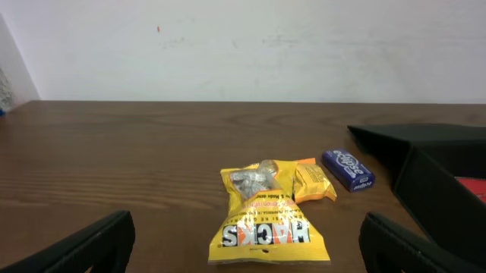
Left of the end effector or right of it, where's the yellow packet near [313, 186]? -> Right
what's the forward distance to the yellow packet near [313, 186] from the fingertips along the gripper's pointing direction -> 0.186 m
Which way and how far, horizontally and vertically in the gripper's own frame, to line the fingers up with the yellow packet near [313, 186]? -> Right 0.088 m and down 0.124 m
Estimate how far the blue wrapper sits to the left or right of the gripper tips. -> Right 0.150 m
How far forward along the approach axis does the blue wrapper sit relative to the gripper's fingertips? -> 0.211 m
